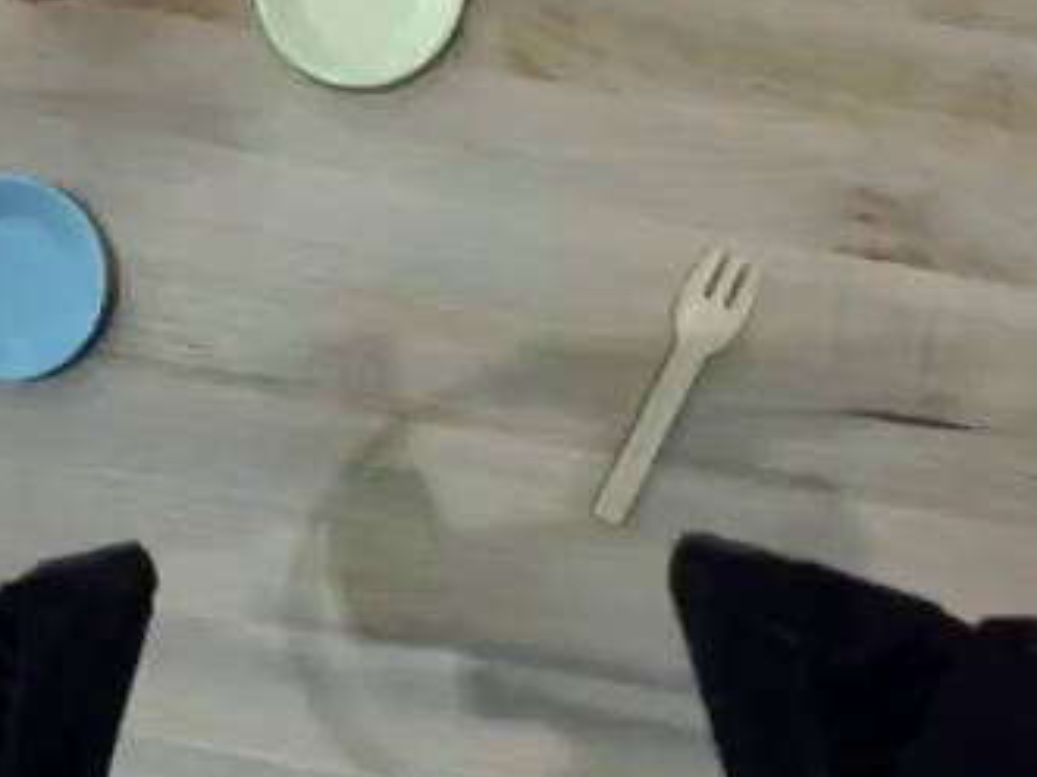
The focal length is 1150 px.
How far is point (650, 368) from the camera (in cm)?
44.4
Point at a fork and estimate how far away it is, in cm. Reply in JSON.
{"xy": [678, 386], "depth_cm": 43.9}
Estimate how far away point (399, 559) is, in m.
0.452
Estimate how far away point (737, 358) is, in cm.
44.3
